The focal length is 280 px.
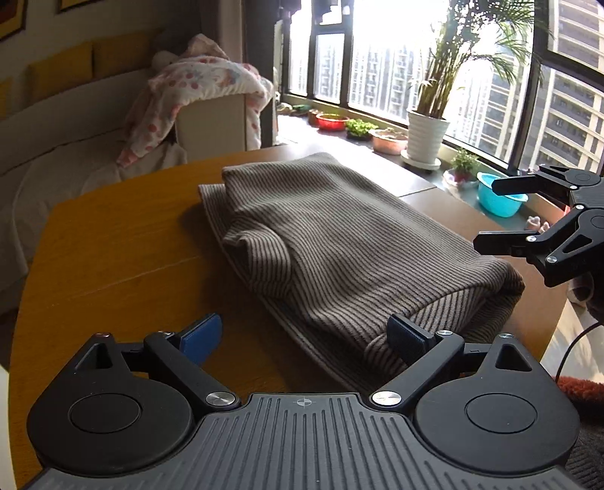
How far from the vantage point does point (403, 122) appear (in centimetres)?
233.1

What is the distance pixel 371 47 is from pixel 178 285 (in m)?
2.98

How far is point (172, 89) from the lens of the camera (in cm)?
64.2

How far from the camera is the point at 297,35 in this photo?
2.99 meters

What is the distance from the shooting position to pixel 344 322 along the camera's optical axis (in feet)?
0.56

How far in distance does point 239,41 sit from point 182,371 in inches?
49.75

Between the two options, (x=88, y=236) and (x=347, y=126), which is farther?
(x=347, y=126)

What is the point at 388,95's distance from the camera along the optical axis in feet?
7.88

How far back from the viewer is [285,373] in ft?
0.56

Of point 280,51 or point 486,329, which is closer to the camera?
point 486,329

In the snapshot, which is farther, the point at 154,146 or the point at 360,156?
the point at 154,146

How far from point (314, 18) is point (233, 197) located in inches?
132.78

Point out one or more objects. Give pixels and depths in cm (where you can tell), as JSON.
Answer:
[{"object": "orange wooden table", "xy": [113, 256], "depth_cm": 24.8}, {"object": "blue basin", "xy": [498, 200]}, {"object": "potted palm", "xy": [427, 132], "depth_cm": 171.6}]

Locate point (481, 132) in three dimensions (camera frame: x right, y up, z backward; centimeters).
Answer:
(135.0, 88.7, -170.8)

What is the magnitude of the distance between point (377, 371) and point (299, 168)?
0.789ft

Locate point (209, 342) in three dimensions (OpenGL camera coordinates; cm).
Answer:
(-4.6, -4.5, -12.7)

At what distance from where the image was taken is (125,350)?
0.265 ft

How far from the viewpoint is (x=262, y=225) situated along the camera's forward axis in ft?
0.78
